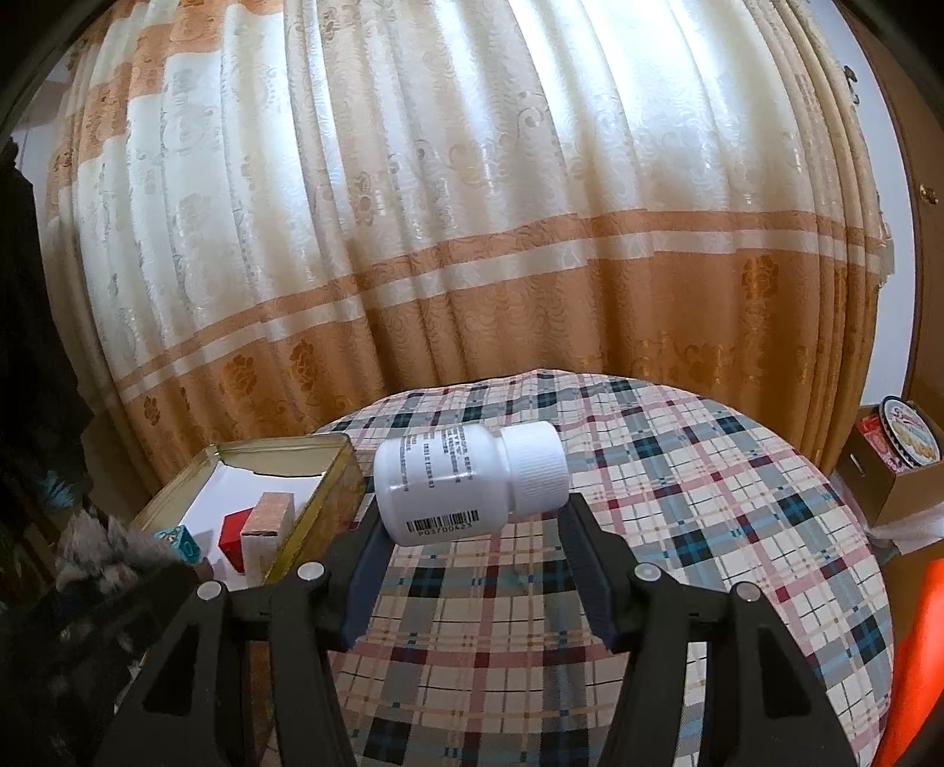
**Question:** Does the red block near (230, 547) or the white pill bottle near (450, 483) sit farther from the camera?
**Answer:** The red block

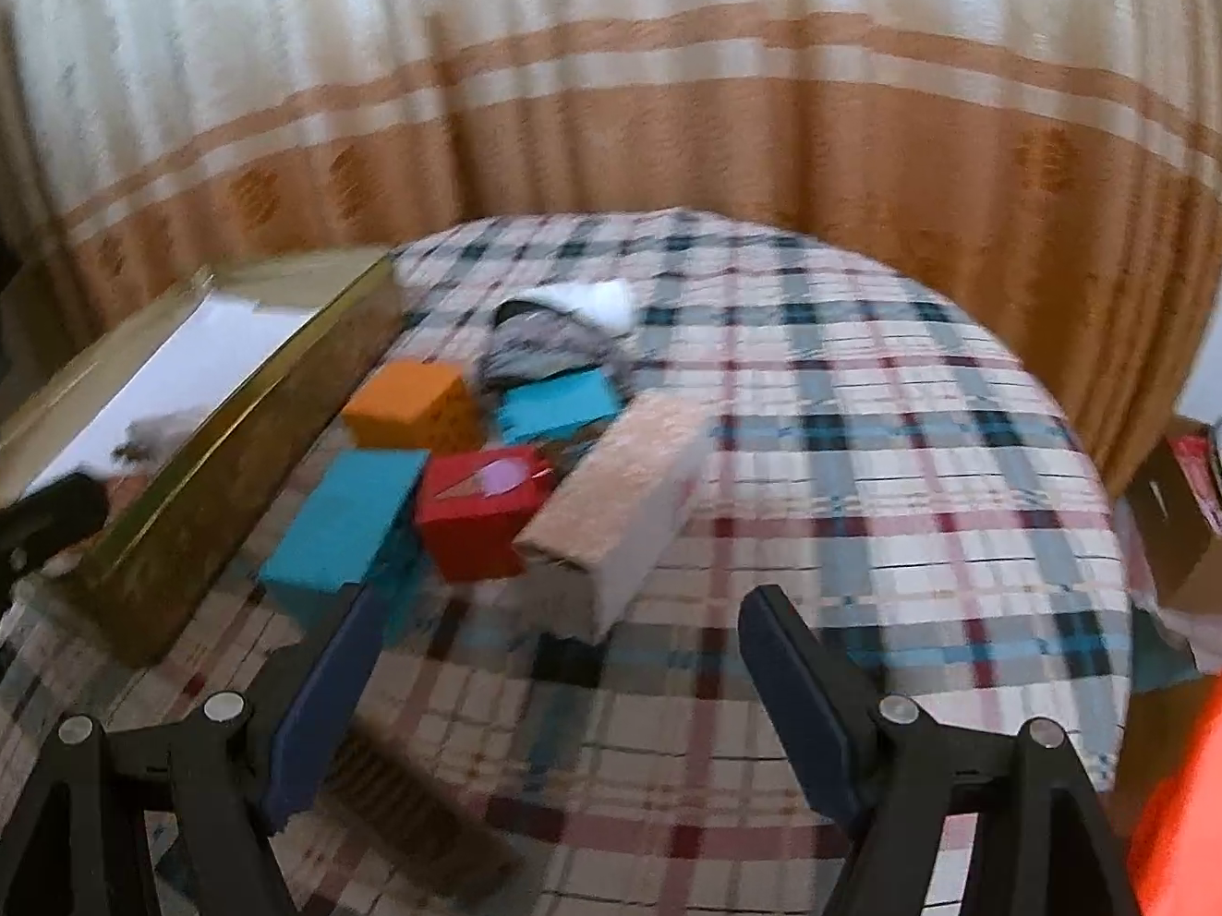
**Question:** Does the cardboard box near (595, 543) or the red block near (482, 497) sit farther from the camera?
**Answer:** The red block

